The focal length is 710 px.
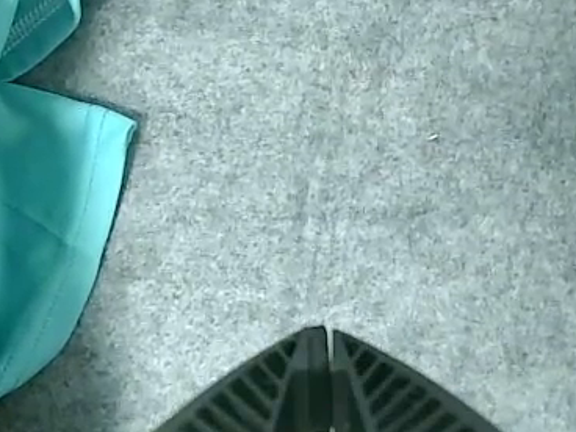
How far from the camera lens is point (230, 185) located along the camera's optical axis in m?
0.24

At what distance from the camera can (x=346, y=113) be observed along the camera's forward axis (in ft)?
0.76

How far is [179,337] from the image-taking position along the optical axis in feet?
0.82

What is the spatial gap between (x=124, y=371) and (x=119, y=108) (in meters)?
0.09

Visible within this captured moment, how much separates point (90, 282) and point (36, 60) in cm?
7.4

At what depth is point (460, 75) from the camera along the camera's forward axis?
8.79 inches

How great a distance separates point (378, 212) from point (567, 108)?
6.9 centimetres

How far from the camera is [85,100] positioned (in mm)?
244

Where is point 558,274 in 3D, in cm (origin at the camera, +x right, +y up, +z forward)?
(9.0, -2.0, 23.1)

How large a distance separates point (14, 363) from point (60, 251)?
0.127ft

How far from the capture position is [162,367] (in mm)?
251

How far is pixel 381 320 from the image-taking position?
9.48 inches

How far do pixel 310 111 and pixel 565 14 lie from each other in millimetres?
86

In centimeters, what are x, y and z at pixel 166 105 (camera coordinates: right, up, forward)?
(-4.0, 3.6, 24.1)

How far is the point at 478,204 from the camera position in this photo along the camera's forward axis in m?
0.23

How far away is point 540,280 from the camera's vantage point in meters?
0.23

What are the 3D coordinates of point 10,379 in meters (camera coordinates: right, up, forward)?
(-0.089, -0.053, 0.242)

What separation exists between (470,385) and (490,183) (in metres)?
0.07
